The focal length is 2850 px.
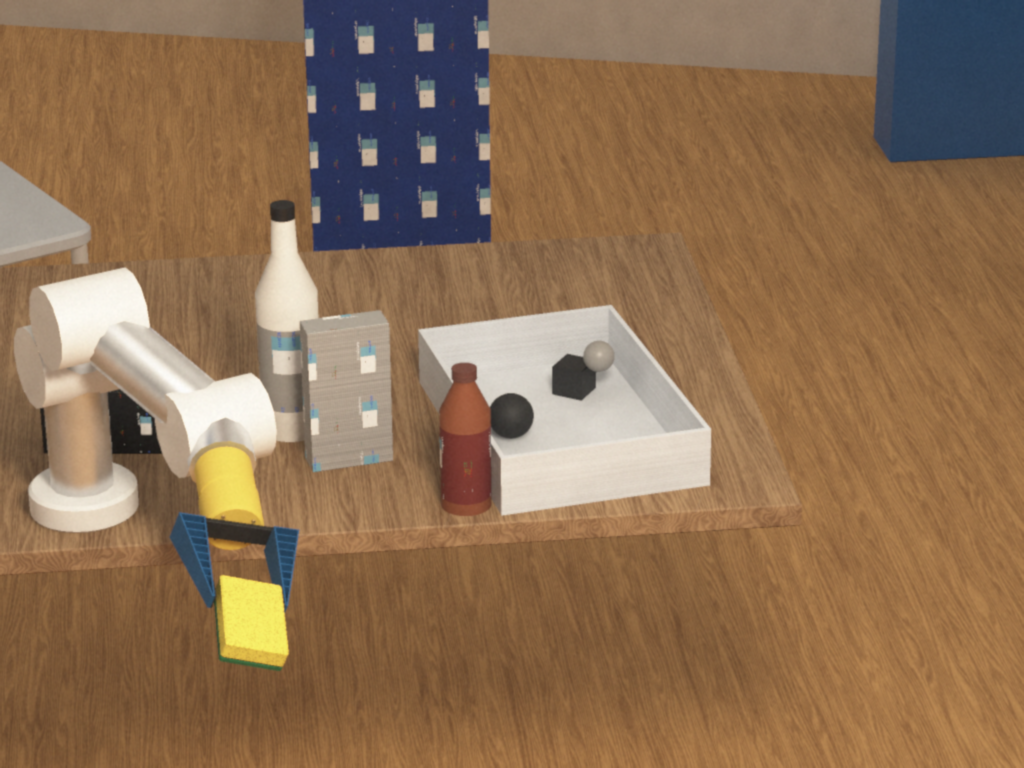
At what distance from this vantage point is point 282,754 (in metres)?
4.147

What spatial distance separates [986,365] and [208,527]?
2584mm

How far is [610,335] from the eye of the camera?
3.718 m

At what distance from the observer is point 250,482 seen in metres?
3.099

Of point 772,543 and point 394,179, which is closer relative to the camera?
point 772,543

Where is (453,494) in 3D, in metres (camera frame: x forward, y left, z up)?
(3.345, 0.069, -0.130)

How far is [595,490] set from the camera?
132.96 inches

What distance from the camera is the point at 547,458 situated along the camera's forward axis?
3.340 metres

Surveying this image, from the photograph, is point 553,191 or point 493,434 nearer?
point 493,434

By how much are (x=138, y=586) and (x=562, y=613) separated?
68.8 centimetres

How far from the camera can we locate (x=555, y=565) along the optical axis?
4.648m

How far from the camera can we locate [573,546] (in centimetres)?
470.5

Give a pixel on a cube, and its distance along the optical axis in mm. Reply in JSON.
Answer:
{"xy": [572, 378], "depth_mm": 3615}

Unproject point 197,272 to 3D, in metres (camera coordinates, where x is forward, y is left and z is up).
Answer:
(4.013, 0.442, 0.157)

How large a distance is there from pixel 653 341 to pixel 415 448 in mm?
437

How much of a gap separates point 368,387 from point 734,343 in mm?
2078

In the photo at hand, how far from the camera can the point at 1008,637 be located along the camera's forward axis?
443.1cm

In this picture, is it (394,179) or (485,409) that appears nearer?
(485,409)
